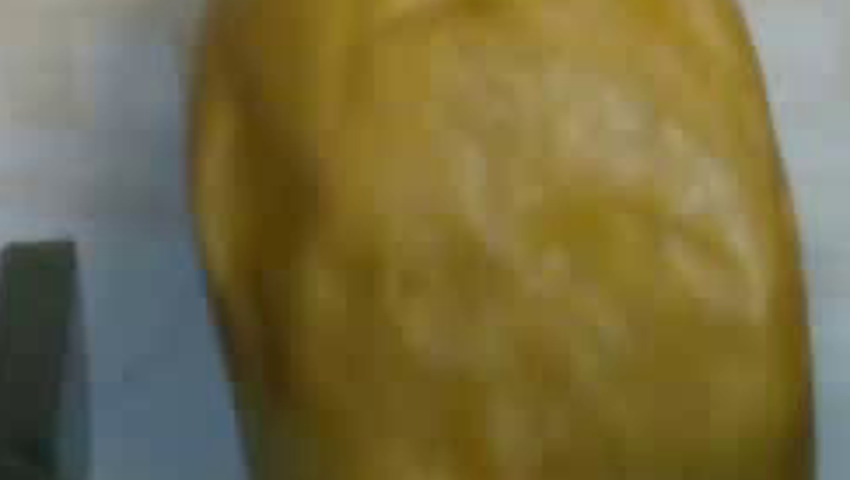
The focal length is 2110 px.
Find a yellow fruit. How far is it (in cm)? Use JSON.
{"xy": [487, 187], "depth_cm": 18.0}
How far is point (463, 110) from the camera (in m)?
0.181
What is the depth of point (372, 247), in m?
0.181
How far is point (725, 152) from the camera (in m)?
0.183
